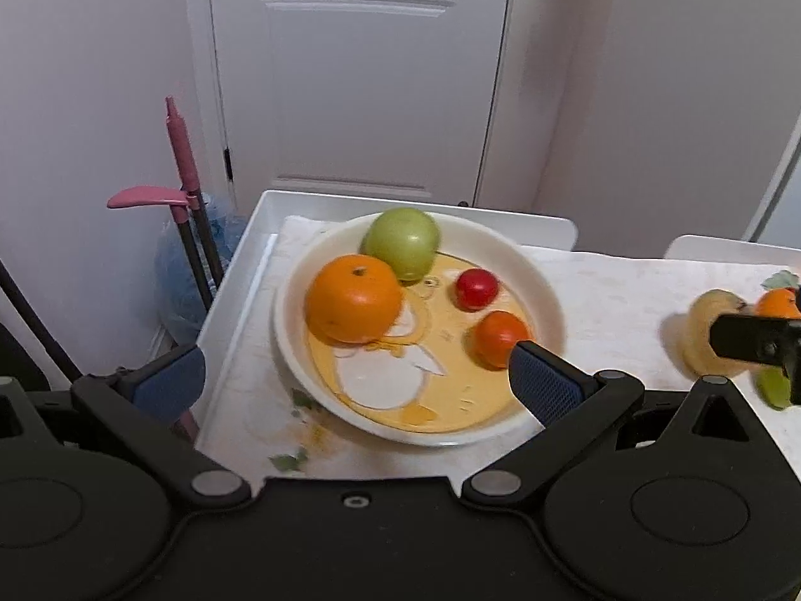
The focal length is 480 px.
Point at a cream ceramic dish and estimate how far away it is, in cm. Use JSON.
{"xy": [463, 239], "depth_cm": 38.3}
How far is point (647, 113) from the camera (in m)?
0.724
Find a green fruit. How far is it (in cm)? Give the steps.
Position in the image: (403, 237)
Opposite edges: (376, 219), (433, 262)
Apparent size = sqrt((433 - 376)^2 + (262 - 219)^2) = 71 px
Physical size ≈ 5.2 cm
Distance from the camera = focal length * physical size / apparent size = 480 * 5.2 / 71 = 35.2 cm
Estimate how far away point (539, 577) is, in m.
0.042
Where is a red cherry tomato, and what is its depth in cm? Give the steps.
Position in the image: (477, 288)
Opposite edges: (476, 268), (476, 310)
Apparent size = 310 - 268 = 42 px
Physical size ≈ 3.0 cm
Distance from the camera = focal length * physical size / apparent size = 480 * 3.0 / 42 = 34.3 cm
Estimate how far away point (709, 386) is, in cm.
7.9
